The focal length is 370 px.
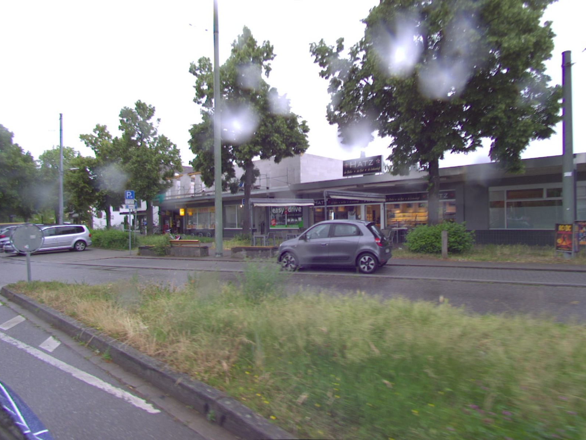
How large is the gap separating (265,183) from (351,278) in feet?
65.7

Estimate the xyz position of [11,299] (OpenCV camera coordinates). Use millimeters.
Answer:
(-5619, 1530, 7411)

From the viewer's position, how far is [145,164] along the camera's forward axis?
28502 millimetres

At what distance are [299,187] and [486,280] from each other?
17.4 metres

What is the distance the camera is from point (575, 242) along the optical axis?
441 inches

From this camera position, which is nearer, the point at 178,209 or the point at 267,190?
the point at 267,190

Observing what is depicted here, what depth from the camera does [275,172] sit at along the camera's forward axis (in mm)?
28399

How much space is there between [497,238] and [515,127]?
7.62 m

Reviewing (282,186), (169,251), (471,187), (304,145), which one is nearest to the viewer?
(169,251)

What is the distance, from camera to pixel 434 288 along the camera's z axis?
1368 centimetres

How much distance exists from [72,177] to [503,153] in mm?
35349

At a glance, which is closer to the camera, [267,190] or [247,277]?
[247,277]

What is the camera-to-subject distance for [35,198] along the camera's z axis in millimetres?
49386

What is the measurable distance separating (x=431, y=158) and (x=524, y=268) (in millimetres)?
5482

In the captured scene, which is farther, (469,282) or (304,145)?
(304,145)

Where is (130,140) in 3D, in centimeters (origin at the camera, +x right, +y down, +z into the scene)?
(-1313, -624, 2974)

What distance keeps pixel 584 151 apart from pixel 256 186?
69.9ft

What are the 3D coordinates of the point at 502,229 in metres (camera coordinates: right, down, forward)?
(10.37, 0.47, 17.88)

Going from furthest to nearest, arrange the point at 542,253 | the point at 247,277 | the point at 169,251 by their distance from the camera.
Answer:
the point at 169,251
the point at 542,253
the point at 247,277

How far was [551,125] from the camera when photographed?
13.0 meters

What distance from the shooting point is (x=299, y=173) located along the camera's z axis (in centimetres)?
2669

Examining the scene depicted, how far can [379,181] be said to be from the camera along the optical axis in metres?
20.9

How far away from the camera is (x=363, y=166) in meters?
22.0
